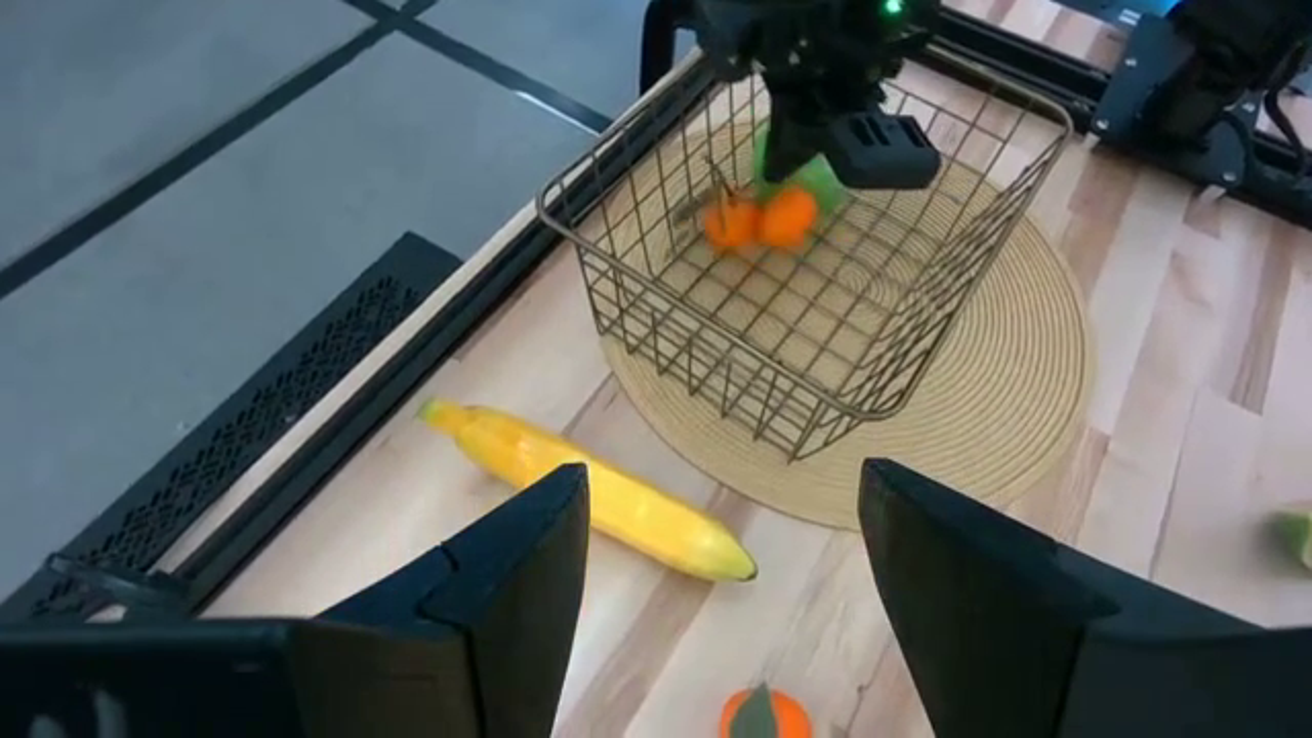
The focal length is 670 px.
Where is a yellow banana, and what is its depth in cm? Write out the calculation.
Pixel: (659, 523)
Edge pixels: (425, 408), (755, 571)
Apparent size = √((755 − 425)² + (571 − 408)²) = 368 px
Actual size ≈ 19.2 cm
Distance = focal length × actual size / apparent size = 670 × 19.2 / 368 = 35.0 cm
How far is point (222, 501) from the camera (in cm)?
38.7
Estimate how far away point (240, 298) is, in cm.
148.6
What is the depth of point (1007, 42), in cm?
64.0
